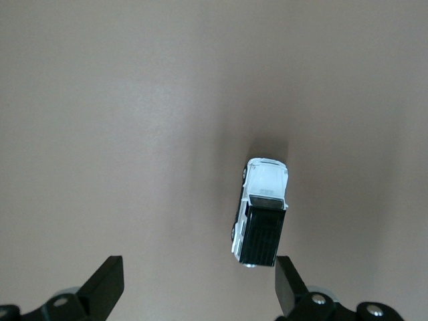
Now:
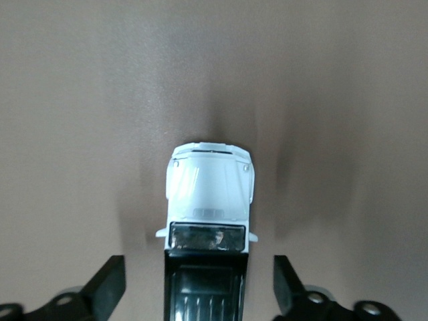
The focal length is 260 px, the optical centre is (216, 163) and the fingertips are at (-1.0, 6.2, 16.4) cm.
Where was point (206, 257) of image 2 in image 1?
[266, 209]
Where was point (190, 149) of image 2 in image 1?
[260, 161]
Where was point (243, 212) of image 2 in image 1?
[282, 193]
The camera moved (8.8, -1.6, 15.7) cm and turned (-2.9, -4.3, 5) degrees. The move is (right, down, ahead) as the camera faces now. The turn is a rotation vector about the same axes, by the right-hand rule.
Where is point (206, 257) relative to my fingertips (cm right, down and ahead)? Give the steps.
In image 1: (266, 209)
Lens distortion: small
Corrected for the turn = (266, 209) rotated by (2.9, 4.3, -5) degrees = (289, 191)
Parallax in x = 289 - 206 = 83 px
Pixels from centre = 289 - 216 = 73 px
Depth = (focal length · move right - pixels from centre · move ahead) / parallax = (260 · 8.8 - 73 · 15.7) / 83 = (2288 - 1146.1) / 83 = 1141.9 / 83 = 13.8 cm
Right of the camera = (x - centre x) · depth / focal length = (206 - 216) · 13.8 / 260 = -0.5 cm
Down from the camera = (y - centre y) · depth / focal length = (257 - 163) · 13.8 / 260 = 5.0 cm
Offset = (right, down, depth) - fingertips = (-0.5, 5.0, 13.8) - (-1.0, 6.2, 16.4) = (0.5, -1.2, -2.6) cm
Between the fingers? maybe
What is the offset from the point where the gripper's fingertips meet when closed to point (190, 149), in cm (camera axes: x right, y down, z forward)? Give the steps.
In image 1: (260, 161)
Lens distortion: small
Corrected for the turn = (260, 161) rotated by (2.9, 4.3, -5) degrees = (280, 143)
Parallax in x = 280 - 190 = 90 px
Pixels from centre = 280 - 216 = 64 px
Depth = (focal length · move right - pixels from centre · move ahead) / parallax = (260 · 8.8 - 64 · 15.7) / 90 = (2288 - 1004.8) / 90 = 1283.2 / 90 = 14.3 cm
Right of the camera = (x - centre x) · depth / focal length = (190 - 216) · 14.3 / 260 = -1.4 cm
Down from the camera = (y - centre y) · depth / focal length = (149 - 163) · 14.3 / 260 = -0.8 cm
Offset = (right, down, depth) - fingertips = (-1.4, -0.8, 14.3) - (-1.0, 6.2, 16.4) = (-0.4, -7.0, -2.1) cm
Between the fingers? no
